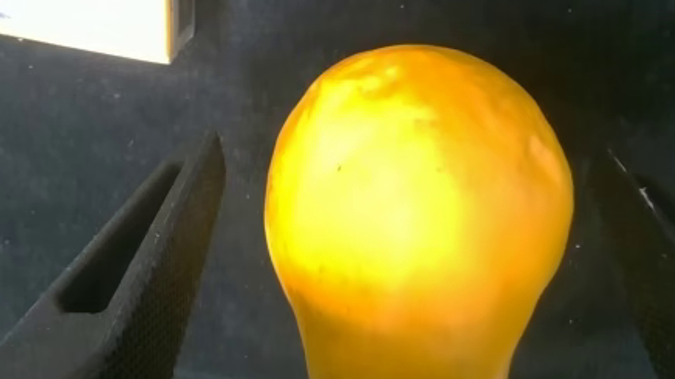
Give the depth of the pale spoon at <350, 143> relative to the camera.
I don't see a pale spoon.

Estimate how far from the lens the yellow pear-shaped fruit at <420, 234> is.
0.082 m

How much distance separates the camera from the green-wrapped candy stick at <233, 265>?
This photo doesn't show any green-wrapped candy stick.

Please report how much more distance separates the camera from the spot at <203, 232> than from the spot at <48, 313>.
0.034 m

